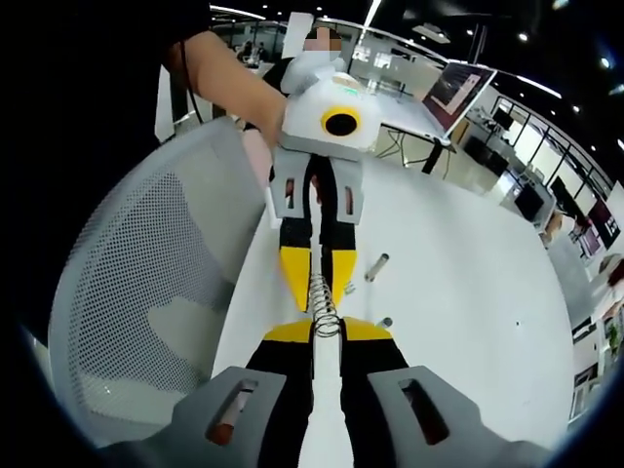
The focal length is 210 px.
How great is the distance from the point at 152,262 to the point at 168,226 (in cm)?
4.5

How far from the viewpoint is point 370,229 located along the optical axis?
1.231ft

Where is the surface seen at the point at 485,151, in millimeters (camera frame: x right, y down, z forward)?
(3698, -1782, 3263)

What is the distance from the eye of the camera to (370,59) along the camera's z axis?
3.355 metres

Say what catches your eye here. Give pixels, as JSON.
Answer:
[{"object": "spring", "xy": [322, 305]}]

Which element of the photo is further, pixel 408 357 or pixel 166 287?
pixel 408 357

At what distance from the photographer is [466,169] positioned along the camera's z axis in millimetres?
2974

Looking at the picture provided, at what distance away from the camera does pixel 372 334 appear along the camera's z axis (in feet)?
0.283

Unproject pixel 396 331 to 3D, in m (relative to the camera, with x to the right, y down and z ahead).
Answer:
(0.108, 0.142, 0.253)

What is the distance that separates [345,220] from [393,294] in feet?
0.615

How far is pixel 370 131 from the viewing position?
0.134 meters

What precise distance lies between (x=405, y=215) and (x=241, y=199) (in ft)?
1.092

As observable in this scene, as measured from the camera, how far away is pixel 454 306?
11.58 inches

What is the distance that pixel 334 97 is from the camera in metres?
0.112

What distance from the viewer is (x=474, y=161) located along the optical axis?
350.6 centimetres

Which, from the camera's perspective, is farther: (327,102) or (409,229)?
(409,229)

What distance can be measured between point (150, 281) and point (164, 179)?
0.368ft

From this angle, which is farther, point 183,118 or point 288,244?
point 183,118
